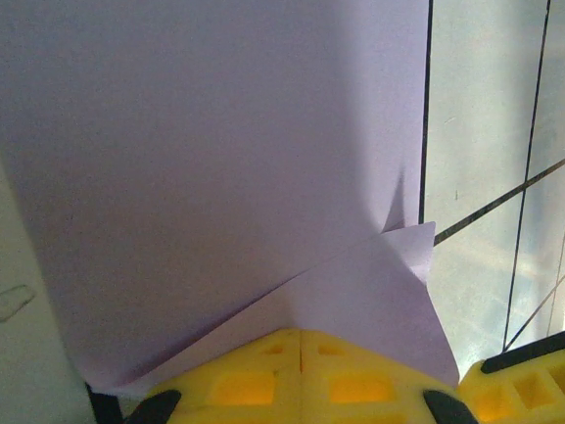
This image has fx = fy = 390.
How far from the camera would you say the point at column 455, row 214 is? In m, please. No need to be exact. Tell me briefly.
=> It's 0.14 m away.
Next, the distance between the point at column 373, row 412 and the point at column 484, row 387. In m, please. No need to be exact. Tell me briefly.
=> roughly 0.08 m
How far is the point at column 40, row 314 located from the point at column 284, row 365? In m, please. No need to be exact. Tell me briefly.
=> That's roughly 0.04 m.
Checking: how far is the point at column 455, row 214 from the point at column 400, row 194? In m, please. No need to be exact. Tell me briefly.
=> Roughly 0.04 m in a straight line.
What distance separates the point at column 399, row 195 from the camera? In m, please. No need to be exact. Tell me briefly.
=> Roughly 0.11 m.
